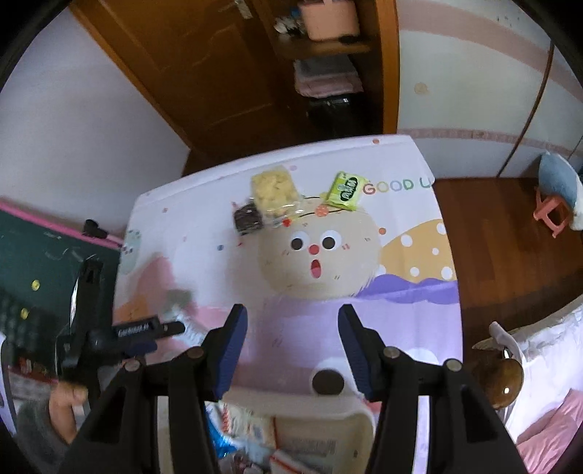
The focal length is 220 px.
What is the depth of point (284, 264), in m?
0.31
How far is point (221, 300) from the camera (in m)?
0.32
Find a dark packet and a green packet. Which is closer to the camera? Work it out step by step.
Dark packet: at (248, 218), depth ≈ 33.3 cm
Green packet: at (344, 190), depth ≈ 30.2 cm
Depths: 30.2 < 33.3
Closer: green packet
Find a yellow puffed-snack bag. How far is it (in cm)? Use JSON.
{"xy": [273, 191], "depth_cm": 32.4}
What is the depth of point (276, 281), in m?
0.30
